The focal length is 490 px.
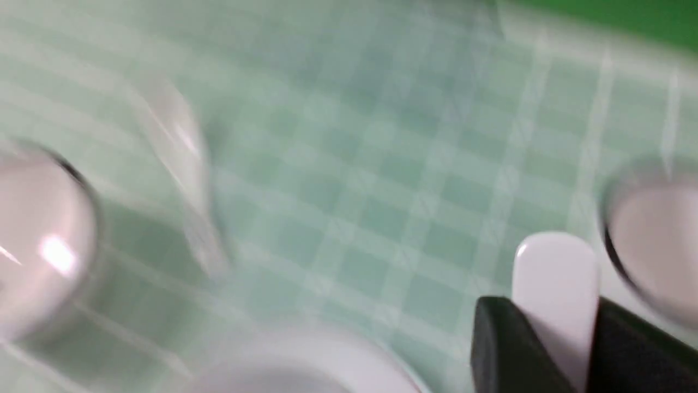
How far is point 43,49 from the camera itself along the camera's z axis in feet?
1.460

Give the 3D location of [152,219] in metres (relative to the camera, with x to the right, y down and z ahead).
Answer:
(-0.151, 0.010, 0.364)

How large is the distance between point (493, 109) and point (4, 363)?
0.383 m

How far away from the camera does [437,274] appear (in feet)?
1.071

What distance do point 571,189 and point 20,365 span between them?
38.6cm

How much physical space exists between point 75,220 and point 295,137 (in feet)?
0.525

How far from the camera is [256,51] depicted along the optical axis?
16.54 inches

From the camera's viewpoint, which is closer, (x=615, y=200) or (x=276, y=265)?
(x=615, y=200)

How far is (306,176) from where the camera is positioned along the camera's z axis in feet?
1.202

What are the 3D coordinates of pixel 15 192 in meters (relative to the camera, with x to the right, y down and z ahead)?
(-0.227, -0.009, 0.328)

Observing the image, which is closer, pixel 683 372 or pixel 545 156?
pixel 683 372

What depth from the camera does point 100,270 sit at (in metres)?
0.350

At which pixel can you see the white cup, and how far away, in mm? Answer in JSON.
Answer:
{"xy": [655, 245], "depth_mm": 252}

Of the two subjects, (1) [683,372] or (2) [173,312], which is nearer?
(1) [683,372]

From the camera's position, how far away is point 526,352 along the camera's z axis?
82 mm

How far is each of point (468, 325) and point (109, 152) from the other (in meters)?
0.302

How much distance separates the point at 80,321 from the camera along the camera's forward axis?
0.332 metres

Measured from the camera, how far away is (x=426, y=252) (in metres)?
0.334
